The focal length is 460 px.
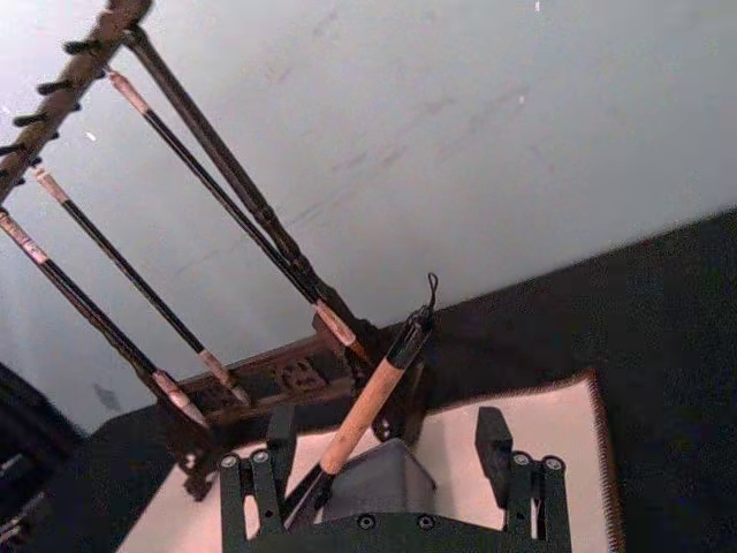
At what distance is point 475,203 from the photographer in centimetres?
41.5

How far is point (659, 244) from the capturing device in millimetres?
362

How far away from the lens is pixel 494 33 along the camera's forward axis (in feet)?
1.096

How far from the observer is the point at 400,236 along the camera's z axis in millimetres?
460

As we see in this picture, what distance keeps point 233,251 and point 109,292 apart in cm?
25.6

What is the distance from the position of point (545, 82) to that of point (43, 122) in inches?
14.17

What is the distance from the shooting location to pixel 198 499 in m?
0.460

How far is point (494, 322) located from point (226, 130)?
31.8 centimetres

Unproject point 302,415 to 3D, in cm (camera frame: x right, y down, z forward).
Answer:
(-6.4, 14.0, 45.8)

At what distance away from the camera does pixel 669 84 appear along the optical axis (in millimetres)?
320

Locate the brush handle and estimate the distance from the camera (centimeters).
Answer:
(366, 410), 24.7 centimeters

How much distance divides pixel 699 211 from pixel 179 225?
0.528 meters

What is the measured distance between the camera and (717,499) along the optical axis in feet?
0.679

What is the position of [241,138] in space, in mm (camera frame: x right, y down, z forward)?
(-124, -138, 451)

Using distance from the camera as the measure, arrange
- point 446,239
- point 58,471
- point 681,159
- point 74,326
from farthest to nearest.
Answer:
point 58,471 > point 74,326 > point 446,239 > point 681,159

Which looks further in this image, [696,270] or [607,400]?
[696,270]

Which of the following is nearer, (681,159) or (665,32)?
(665,32)

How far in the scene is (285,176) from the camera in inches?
18.13
